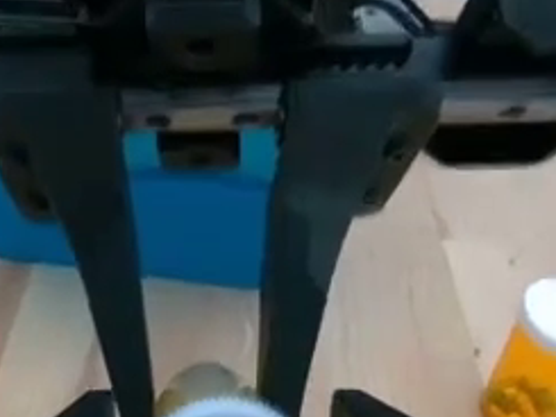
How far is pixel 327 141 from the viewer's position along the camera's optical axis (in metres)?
0.151

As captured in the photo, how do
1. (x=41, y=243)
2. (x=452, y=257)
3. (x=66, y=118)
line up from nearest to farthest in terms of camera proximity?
(x=66, y=118) < (x=41, y=243) < (x=452, y=257)

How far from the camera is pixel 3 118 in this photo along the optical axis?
0.142 metres

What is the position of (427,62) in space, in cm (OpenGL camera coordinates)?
(3.2, 3.1, -17.4)

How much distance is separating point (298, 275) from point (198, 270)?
24.8 cm

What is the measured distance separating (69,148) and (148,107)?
29 mm

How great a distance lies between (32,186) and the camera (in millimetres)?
161

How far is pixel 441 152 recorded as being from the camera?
0.206m

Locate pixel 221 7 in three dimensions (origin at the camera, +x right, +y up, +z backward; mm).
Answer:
(-12, 39, -150)

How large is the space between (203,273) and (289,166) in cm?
25.0

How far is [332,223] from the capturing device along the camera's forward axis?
0.153 m

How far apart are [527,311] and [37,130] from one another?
0.235 m

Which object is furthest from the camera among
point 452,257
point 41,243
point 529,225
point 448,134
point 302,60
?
point 529,225

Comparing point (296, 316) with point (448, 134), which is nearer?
point (296, 316)

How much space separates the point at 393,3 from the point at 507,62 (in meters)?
0.490

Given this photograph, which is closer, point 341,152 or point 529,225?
point 341,152

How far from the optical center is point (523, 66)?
0.166 m

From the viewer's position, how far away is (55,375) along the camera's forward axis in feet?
1.089

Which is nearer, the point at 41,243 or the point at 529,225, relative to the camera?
the point at 41,243

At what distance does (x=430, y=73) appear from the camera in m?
0.173

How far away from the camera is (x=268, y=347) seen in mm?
147

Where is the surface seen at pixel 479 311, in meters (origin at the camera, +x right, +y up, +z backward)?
(0.105, -0.056, -0.411)

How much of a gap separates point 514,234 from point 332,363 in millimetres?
166
